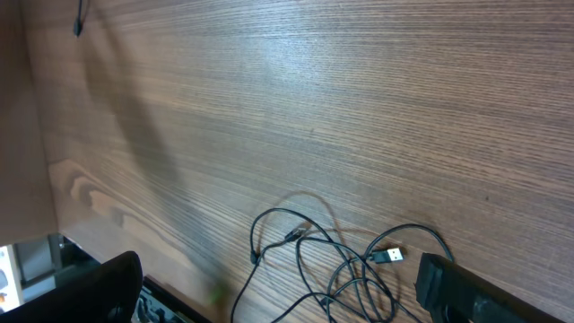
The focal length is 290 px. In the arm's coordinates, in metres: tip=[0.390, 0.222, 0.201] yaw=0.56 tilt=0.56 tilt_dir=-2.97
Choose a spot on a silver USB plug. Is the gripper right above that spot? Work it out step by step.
Silver USB plug: at (392, 256)
Going straight down, the gripper lands at: (398, 155)
Gap right in the picture ~ 0.005 m (measured parallel to the ground, though from here the point appears left of the landing spot)
Gap up in the picture ~ -0.102 m
Picture right, in the arm's axes = (cos(yaw), sin(yaw)) = (cos(0.56), sin(0.56)) = (0.847, 0.531)
Picture up, in the arm's axes = (-sin(yaw), cos(yaw)) = (-0.531, 0.847)
Move = gap right * picture right + gap up * picture up = 0.005 * (0.847, 0.531) + (-0.102) * (-0.531, 0.847) = (0.058, -0.084) m
New position = tip + move = (0.390, 0.222) + (0.058, -0.084) = (0.448, 0.138) m
Length of the move = sqrt(0.058**2 + (-0.084)**2) = 0.102 m
Lined up (within 0.02 m)? 0.102 >= 0.02, so no
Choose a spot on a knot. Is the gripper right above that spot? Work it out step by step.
Knot: at (366, 258)
Going straight down, the gripper lands at: (398, 155)
Gap right in the picture ~ -0.023 m
Gap up in the picture ~ -0.116 m
Picture right, in the arm's axes = (cos(yaw), sin(yaw)) = (cos(0.56), sin(0.56)) = (0.847, 0.531)
Picture up, in the arm's axes = (-sin(yaw), cos(yaw)) = (-0.531, 0.847)
Move = gap right * picture right + gap up * picture up = -0.023 * (0.847, 0.531) + (-0.116) * (-0.531, 0.847) = (0.042, -0.110) m
New position = tip + move = (0.390, 0.222) + (0.042, -0.110) = (0.432, 0.112) m
Length of the move = sqrt(0.042**2 + (-0.110)**2) = 0.118 m
Lined up (within 0.02 m)? 0.118 >= 0.02, so no
